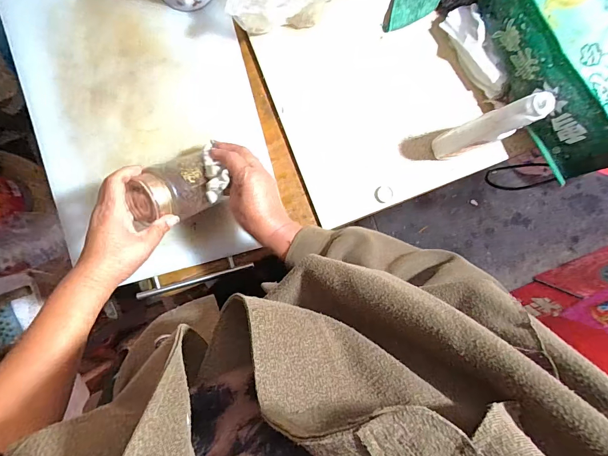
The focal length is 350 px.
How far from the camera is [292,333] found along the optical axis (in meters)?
0.234

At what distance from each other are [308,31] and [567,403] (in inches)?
24.44

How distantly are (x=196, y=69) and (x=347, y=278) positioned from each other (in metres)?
0.496

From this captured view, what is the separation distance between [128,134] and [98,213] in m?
0.223

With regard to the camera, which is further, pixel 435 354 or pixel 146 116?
pixel 146 116

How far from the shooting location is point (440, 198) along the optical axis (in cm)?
142.6

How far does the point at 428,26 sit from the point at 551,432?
2.132ft

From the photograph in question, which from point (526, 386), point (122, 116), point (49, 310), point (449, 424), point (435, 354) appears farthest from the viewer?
point (122, 116)

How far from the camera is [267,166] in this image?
0.611m

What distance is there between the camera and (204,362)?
261 millimetres

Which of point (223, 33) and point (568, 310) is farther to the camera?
point (568, 310)

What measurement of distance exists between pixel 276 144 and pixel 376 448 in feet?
1.732

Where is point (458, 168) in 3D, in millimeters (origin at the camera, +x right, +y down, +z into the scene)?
(280, -108, 630)

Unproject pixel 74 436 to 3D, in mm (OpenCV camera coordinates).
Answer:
(-139, 127, 213)

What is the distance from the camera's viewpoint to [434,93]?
2.055 ft

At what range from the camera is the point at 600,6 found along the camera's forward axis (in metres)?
0.504

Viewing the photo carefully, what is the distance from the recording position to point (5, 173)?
0.971 metres

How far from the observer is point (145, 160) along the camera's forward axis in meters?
0.577

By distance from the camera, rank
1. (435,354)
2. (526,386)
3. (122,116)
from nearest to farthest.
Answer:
1. (526,386)
2. (435,354)
3. (122,116)

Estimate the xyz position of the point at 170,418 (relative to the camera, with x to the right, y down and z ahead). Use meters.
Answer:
(-0.072, 0.103, 0.189)

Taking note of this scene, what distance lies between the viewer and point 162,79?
0.580 m

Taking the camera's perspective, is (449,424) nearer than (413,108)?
Yes

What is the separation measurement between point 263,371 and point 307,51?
1.858 feet
